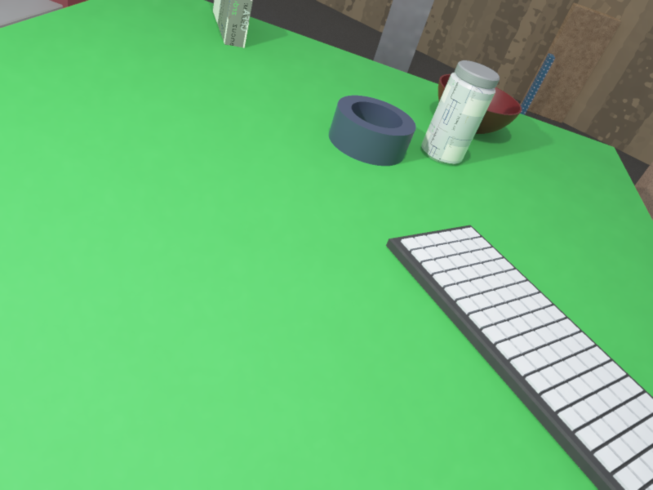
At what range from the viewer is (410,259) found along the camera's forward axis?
1.827 ft

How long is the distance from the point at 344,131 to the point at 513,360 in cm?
38.3

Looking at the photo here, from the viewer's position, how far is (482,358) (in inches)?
19.29

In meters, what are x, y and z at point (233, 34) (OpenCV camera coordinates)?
(-0.162, -0.365, 0.918)

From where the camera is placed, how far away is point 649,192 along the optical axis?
1431 millimetres

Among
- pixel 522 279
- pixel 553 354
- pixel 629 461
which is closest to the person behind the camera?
pixel 629 461

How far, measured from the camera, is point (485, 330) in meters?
0.50

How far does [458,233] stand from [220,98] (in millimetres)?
391

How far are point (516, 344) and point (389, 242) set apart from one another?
0.549 ft

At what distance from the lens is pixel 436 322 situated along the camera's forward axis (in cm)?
51.1

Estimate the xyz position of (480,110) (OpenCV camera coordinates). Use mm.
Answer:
(214, -187, 737)

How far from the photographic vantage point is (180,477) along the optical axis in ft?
1.09

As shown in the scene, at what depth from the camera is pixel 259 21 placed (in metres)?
1.08

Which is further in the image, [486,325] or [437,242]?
[437,242]

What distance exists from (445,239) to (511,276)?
0.08 m

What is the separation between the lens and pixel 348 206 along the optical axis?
63.0 cm

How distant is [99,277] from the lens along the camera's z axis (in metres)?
0.44

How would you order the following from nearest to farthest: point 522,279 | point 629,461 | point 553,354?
point 629,461, point 553,354, point 522,279

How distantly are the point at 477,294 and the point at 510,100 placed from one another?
534mm

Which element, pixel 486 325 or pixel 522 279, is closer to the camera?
pixel 486 325

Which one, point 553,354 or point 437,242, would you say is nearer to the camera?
point 553,354

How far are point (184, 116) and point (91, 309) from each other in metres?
0.35

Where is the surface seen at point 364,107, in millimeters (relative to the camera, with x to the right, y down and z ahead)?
(56, -201, 775)
